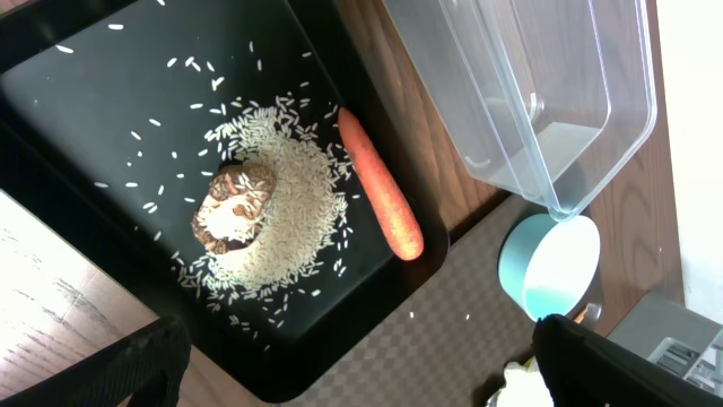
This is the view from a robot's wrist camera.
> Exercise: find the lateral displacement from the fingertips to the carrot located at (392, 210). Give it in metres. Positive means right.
+0.022
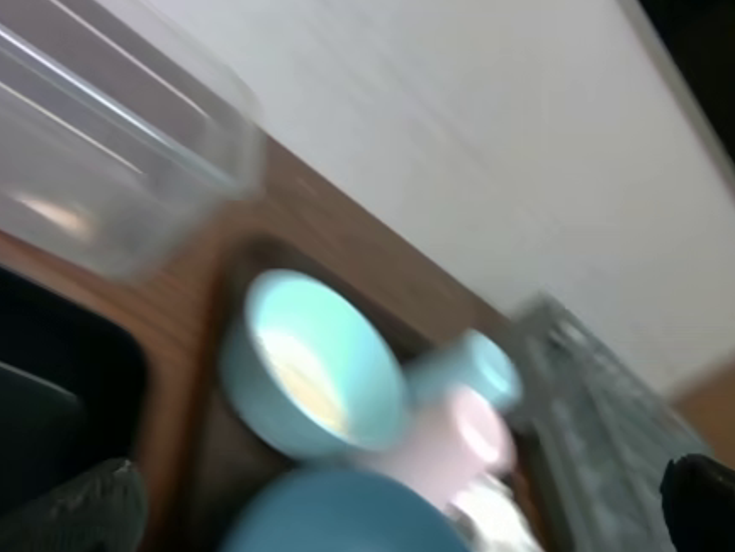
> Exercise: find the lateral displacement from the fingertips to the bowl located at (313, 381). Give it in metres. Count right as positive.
-0.063
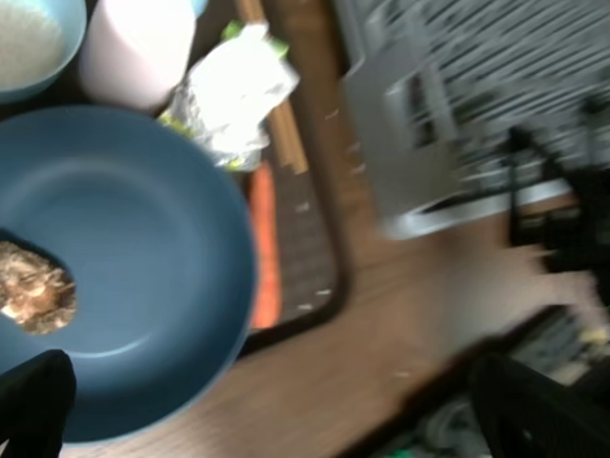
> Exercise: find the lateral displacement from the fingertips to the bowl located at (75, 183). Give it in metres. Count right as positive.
-0.141
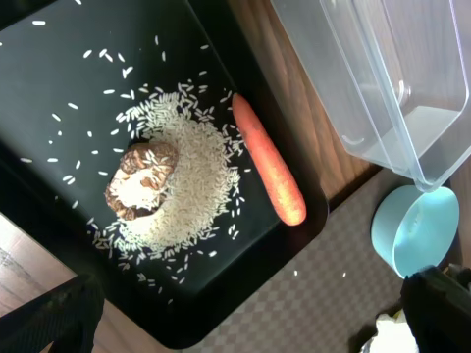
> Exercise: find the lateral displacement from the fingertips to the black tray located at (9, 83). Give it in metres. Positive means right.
-0.153
